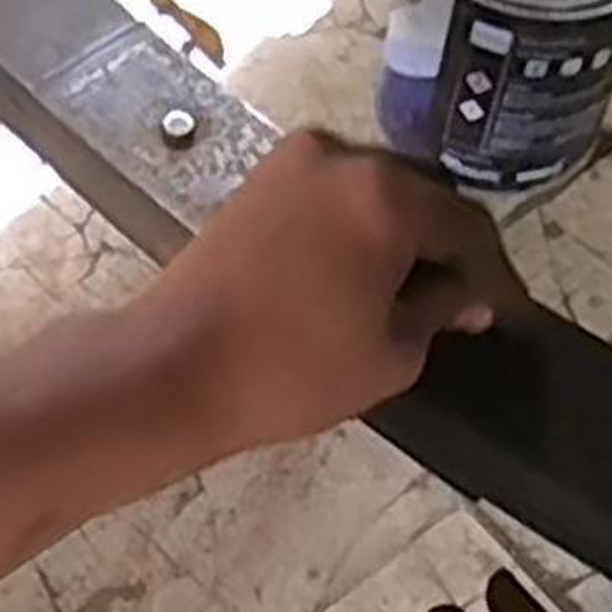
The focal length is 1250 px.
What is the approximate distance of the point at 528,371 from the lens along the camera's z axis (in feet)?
1.37

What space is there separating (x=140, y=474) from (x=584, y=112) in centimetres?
49.7

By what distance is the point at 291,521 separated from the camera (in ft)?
2.19

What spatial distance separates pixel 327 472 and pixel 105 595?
138mm

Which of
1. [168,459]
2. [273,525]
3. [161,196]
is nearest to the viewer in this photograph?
[168,459]

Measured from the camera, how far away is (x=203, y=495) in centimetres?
66.7

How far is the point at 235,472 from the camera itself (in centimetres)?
67.4

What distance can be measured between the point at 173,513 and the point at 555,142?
0.32m

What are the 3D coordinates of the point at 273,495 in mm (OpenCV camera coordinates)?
(-18, 102, 672)

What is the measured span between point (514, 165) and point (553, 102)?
0.169ft

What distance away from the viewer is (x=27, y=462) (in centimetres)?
31.6

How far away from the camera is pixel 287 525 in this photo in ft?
2.18

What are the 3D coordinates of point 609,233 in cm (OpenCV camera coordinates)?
(18.9, -4.5, 78.3)

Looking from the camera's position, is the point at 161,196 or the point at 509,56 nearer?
the point at 161,196

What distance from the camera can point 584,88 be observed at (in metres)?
0.73

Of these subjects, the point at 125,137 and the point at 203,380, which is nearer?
the point at 203,380

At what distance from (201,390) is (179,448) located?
17 mm

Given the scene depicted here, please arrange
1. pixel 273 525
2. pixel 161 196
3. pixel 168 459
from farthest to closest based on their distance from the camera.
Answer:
1. pixel 273 525
2. pixel 161 196
3. pixel 168 459

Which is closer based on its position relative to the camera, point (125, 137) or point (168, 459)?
point (168, 459)

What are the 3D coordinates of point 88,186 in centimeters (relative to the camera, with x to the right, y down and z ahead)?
(-8.5, -4.6, 48.2)

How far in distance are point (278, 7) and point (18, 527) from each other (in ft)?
2.09

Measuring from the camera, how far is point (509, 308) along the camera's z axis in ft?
1.40

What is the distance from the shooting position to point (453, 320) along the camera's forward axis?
42.1 centimetres
